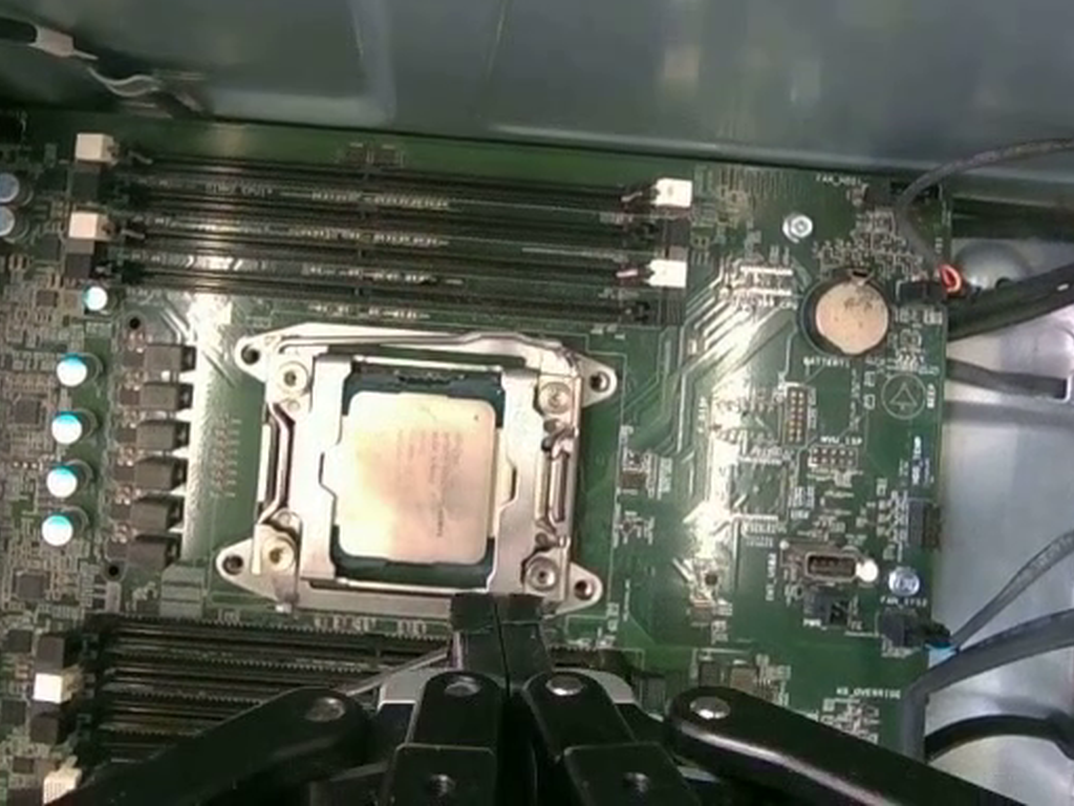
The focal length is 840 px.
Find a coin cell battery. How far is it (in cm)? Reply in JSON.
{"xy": [850, 309], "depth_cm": 22.2}
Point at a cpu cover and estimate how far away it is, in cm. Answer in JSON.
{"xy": [326, 479], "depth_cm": 21.7}
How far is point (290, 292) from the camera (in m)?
0.22
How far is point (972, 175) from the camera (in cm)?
22.4
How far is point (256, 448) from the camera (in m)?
0.22
